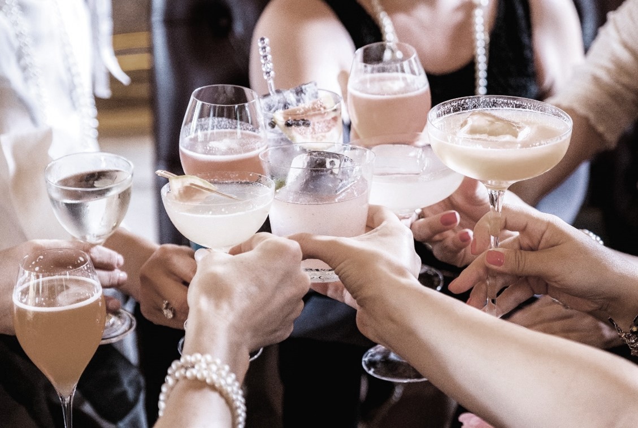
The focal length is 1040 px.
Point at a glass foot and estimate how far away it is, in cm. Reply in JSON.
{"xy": [250, 355], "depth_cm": 76.2}
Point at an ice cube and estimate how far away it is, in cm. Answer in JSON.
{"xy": [320, 173], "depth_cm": 71.9}
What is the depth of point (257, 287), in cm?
66.0
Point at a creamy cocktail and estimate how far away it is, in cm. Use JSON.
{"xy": [498, 147], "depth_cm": 71.1}
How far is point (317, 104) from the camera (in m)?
0.829
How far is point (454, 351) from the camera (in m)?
0.628
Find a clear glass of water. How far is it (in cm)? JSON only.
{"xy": [92, 207], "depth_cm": 78.8}
